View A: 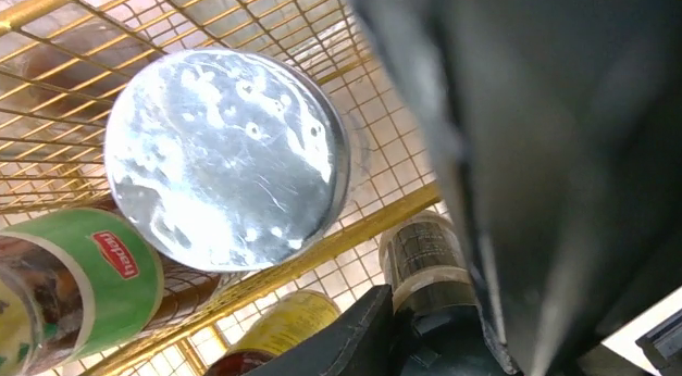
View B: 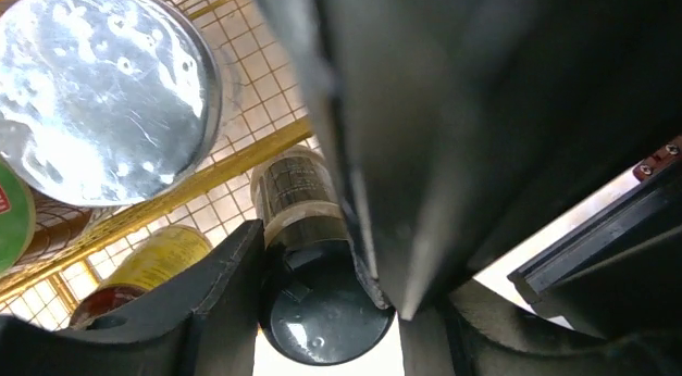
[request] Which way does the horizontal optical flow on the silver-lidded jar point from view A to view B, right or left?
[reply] Left
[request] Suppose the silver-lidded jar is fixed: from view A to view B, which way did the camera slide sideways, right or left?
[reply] Right
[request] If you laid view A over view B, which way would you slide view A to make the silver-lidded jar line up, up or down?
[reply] Up
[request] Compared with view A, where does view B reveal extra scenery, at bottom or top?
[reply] Bottom
